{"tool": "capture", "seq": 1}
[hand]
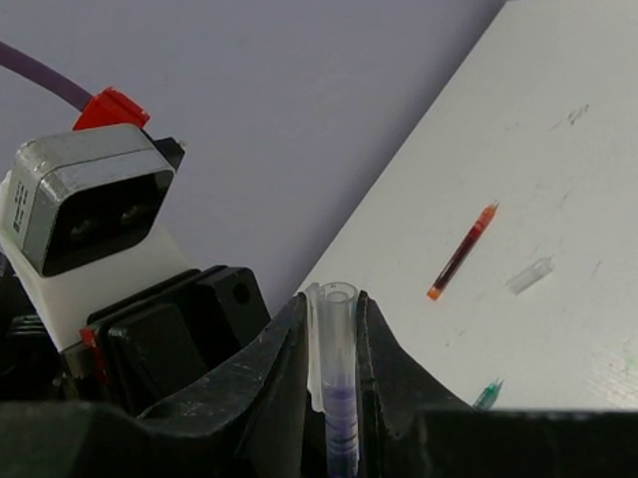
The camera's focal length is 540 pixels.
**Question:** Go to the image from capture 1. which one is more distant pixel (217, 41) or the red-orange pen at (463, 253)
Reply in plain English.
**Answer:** Pixel (217, 41), it's more distant.

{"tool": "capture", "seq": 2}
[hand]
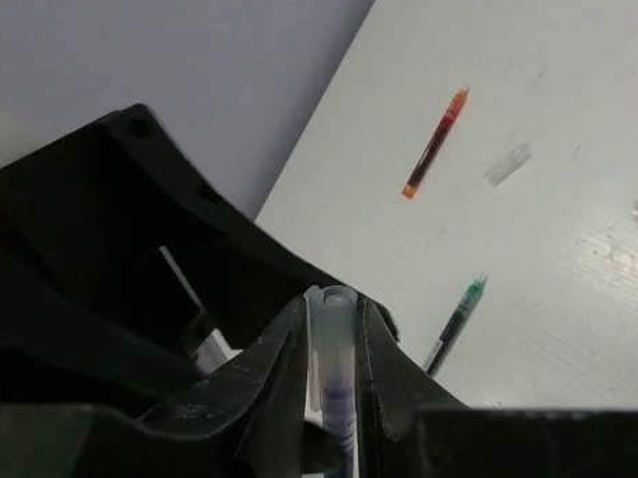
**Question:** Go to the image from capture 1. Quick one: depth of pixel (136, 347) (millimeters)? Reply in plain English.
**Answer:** 170mm or so.

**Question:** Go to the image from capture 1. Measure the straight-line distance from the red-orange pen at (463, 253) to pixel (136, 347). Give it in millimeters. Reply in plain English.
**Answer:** Just about 434mm.

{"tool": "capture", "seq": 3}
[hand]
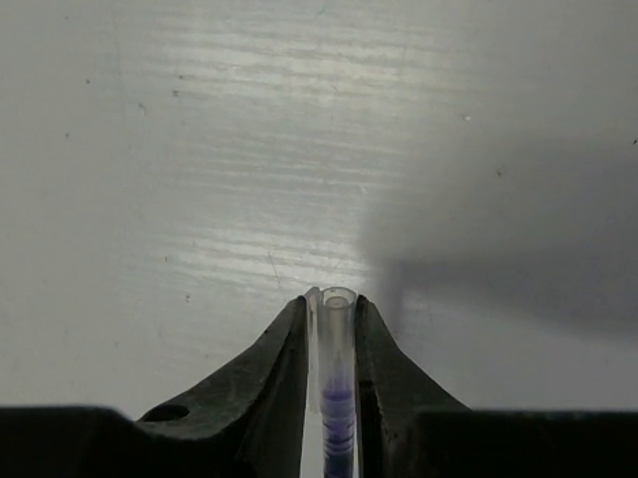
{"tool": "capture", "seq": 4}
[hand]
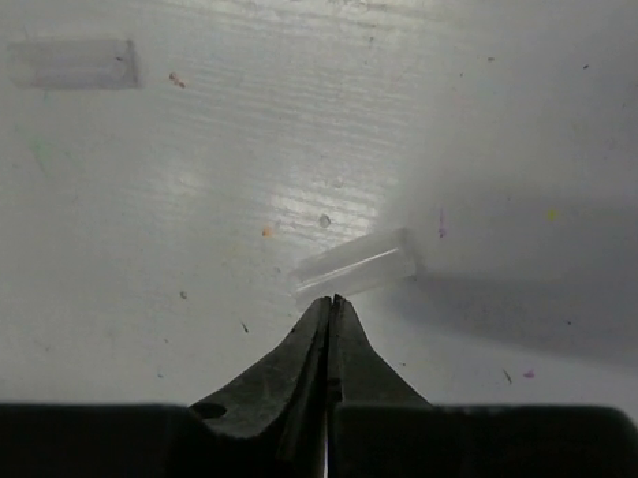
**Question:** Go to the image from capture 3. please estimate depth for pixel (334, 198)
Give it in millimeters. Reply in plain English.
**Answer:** Close to 166mm.

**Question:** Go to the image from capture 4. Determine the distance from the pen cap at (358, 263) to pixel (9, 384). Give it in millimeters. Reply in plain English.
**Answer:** 177mm

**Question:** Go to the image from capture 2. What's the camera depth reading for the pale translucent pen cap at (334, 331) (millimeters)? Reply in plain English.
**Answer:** I'd say 146mm.

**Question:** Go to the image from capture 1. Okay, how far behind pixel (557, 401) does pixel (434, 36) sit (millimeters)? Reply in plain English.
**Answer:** Approximately 364mm.

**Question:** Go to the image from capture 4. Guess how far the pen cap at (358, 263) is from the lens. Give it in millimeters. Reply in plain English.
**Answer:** That's 174mm.

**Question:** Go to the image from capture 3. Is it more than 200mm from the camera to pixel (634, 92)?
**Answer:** no

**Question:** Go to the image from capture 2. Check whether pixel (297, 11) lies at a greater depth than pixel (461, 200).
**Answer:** yes

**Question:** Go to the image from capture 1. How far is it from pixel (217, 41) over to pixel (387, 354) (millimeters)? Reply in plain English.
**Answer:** Close to 617mm.

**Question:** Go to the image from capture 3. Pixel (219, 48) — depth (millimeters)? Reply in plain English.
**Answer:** I'd say 164mm.

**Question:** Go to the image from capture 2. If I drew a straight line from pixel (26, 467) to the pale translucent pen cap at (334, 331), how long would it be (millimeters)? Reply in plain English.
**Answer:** About 116mm, straight-line.

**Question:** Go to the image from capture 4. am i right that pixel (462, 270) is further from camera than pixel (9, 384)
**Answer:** no

